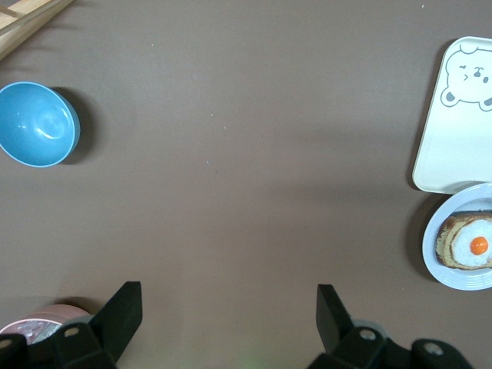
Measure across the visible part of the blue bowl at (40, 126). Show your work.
Physical span ≈ 13.4 cm
Edges: (39, 84), (39, 167)
Span in pixels = 167 − 84 = 83 px
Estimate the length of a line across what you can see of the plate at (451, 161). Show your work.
Physical span ≈ 26.5 cm
Edges: (452, 44), (452, 194)
Span in pixels = 194 − 44 = 150 px
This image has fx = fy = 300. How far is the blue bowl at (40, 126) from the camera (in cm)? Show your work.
Distance = focal length × physical span ÷ span in pixels = 300 × 13.4 ÷ 83 = 48.4 cm
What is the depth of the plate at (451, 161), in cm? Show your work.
Distance = focal length × physical span ÷ span in pixels = 300 × 26.5 ÷ 150 = 53.0 cm
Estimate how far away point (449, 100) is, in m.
0.52
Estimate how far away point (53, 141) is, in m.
0.52
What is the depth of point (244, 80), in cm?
51.2
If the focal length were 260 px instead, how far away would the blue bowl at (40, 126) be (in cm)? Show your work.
Distance = focal length × physical span ÷ span in pixels = 260 × 13.4 ÷ 83 = 42.0 cm
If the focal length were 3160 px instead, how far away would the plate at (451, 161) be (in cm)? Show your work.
Distance = focal length × physical span ÷ span in pixels = 3160 × 26.5 ÷ 150 = 558.3 cm
